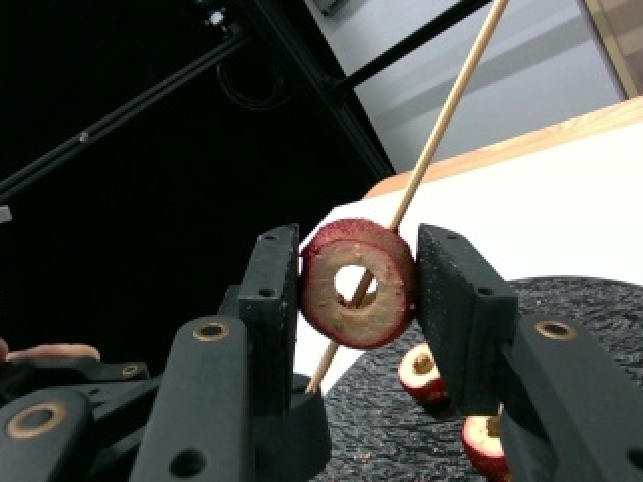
If you measured from the camera, how much farther would the point at x=515, y=83 be than the point at x=595, y=39?
[A] 74.9 cm
[B] 19.4 cm
[C] 38.2 cm
-> B
If you measured from the camera, how much farther would the point at x=392, y=350 be than the point at x=471, y=448?
[A] 5.8 cm
[B] 9.4 cm
[C] 15.4 cm
-> B
If you measured from the camera, how much farther would the point at x=322, y=189 be than the point at x=350, y=372?
[A] 259.5 cm
[B] 141.4 cm
-> B
How far into the scene is the point at x=555, y=248, counting from the camera?
[A] 50.0 cm
[B] 27.4 cm
-> B
Determine the distance from the point at x=471, y=448 to the point at x=595, y=39.
[A] 279.1 cm
[B] 144.1 cm
-> B
how far away is the point at x=515, y=83 from the point at x=392, y=350
[A] 142.8 cm
[B] 69.6 cm
[C] 34.0 cm
[D] 292.7 cm
-> A
